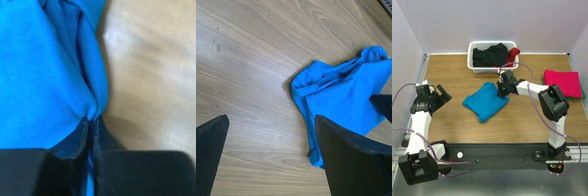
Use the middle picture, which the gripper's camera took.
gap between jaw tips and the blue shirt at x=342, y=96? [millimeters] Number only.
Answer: 221
